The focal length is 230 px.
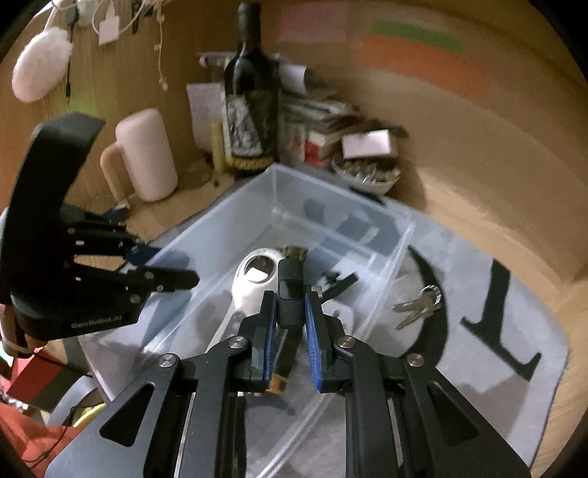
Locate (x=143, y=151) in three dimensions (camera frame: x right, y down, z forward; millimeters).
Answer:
(-217, -138, 268)

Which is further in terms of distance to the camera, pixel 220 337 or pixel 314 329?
pixel 220 337

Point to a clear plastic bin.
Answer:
(221, 217)

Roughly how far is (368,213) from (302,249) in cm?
7.3

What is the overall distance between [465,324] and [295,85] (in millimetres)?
366

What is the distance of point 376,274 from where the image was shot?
23.1cm

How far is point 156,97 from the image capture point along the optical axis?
28.2 cm

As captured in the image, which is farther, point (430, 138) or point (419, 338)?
point (430, 138)

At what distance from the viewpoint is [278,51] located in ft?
1.09

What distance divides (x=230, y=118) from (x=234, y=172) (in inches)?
3.44

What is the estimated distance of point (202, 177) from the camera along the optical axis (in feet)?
1.28

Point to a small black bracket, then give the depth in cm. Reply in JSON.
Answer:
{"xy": [340, 281], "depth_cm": 20.9}

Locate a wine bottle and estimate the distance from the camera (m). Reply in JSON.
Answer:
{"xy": [250, 107], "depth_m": 0.239}

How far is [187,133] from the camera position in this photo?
379 millimetres

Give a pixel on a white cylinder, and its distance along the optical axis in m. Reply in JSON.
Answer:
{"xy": [147, 154], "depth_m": 0.276}

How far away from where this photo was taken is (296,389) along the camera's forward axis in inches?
6.18

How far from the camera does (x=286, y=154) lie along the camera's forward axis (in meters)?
0.34

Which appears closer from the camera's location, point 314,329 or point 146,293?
point 314,329

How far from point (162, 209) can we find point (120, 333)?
214 mm

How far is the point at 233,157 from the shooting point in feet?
1.00

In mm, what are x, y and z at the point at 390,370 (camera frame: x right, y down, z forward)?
(36, 45, 65)
